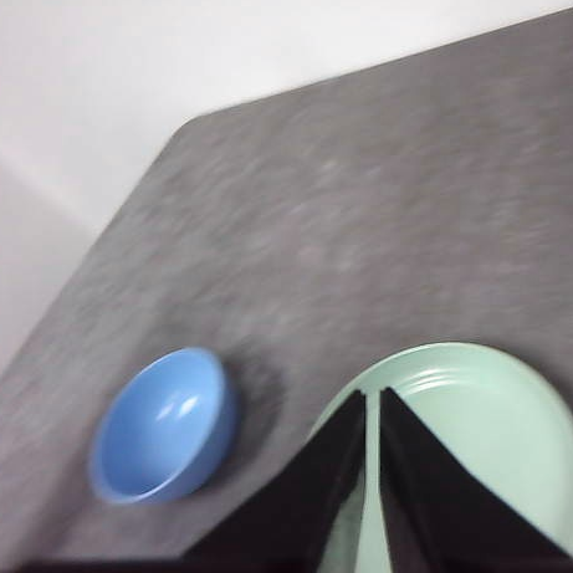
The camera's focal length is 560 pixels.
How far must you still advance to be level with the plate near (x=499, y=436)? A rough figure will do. I'd say 8 inches.
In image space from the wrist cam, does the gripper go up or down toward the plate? Move down in the image.
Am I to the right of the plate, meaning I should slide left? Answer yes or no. No.
